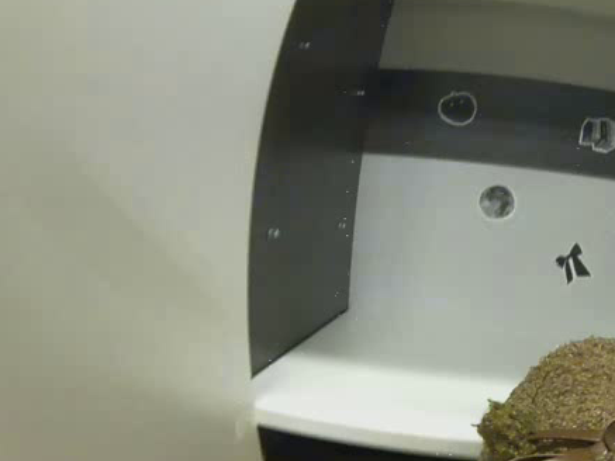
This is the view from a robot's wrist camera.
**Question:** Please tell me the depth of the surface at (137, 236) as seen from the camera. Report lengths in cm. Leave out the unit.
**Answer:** 17.7

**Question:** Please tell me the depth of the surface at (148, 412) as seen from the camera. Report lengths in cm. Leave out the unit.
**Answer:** 17.7

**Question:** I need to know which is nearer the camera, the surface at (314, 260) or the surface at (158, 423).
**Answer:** surface at (158, 423)

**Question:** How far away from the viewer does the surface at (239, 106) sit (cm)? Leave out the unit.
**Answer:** 23.4

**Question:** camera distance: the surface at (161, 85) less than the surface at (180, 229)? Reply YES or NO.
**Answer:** YES.

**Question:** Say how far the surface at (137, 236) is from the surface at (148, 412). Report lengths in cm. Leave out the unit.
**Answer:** 8.3

